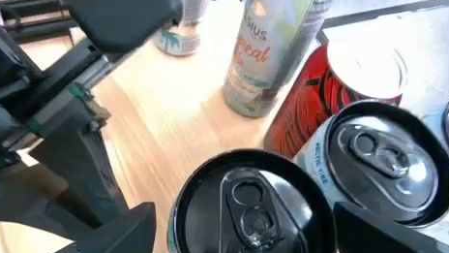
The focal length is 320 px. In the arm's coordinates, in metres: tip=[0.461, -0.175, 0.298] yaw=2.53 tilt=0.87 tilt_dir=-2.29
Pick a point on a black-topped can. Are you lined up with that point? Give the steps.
Black-topped can: at (253, 230)
Going straight down, the gripper lands at: (252, 218)
Error right in the image ≈ -0.002 m
Error up in the image ≈ -0.006 m
Image right, in the arm's axes = (cos(yaw), sin(yaw)) = (cos(2.53), sin(2.53)) = (-0.819, 0.574)
Image up, in the arm's axes = (-sin(yaw), cos(yaw)) = (-0.574, -0.819)
Move = error right · image right + error up · image up = -0.002 · (-0.819, 0.574) + (-0.006) · (-0.574, -0.819) = (0.005, 0.004) m
Goal = tip + move = (0.461, -0.175) + (0.005, 0.004) = (0.466, -0.171) m
Length of the move = √(0.005² + 0.004²) = 0.006 m
Lined up (within 0.02 m)? 0.006 < 0.02, so yes
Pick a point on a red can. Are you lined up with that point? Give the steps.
Red can: at (354, 76)
Going straight down, the gripper lands at: (252, 218)
Error right in the image ≈ 0.070 m
Error up in the image ≈ 0.097 m
Image right, in the arm's axes = (cos(yaw), sin(yaw)) = (cos(2.53), sin(2.53)) = (-0.819, 0.574)
Image up, in the arm's axes = (-sin(yaw), cos(yaw)) = (-0.574, -0.819)
Move = error right · image right + error up · image up = 0.070 · (-0.819, 0.574) + 0.097 · (-0.574, -0.819) = (-0.113, -0.039) m
Goal = tip + move = (0.461, -0.175) + (-0.113, -0.039) = (0.348, -0.214) m
Length of the move = √((-0.113)² + (-0.039)²) = 0.120 m
Lined up (within 0.02 m)? 0.120 ≥ 0.02, so no
